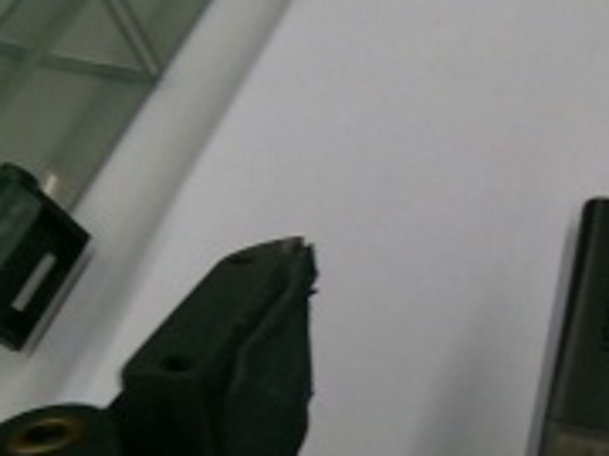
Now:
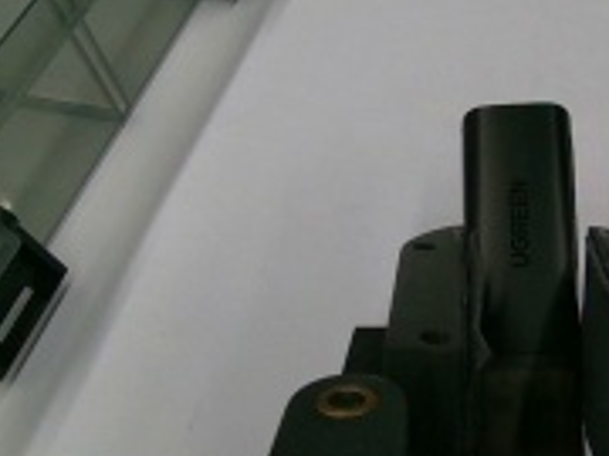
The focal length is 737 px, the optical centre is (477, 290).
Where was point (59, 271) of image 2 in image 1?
[81, 238]
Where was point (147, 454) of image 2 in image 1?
hidden
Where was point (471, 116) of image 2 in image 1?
moved
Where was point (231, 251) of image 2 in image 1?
[261, 222]
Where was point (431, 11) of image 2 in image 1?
out of view
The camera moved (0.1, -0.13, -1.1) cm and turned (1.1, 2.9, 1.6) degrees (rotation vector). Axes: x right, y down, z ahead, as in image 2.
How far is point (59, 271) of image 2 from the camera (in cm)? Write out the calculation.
Match in image 1: (81, 238)
Lens distortion: small
With the camera's turn undone = (81, 238) rotated by (-1.1, -2.9, -1.6) degrees = (31, 263)
Shift in x = 31 - 59 = -28 px
Pixels from centre = 31 - 477 = -446 px
Depth = (focal length × move right - pixels from centre × move ahead) / shift = (737 × 0.1 - (-446) × (-1.1)) / (-28) = (73.7 - 490.6) / (-28) = -416.9 / (-28) = 14.9 cm
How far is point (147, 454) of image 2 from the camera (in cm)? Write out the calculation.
Match in image 1: hidden, so can't triangulate
Depth by eye ≈ 14.1 cm
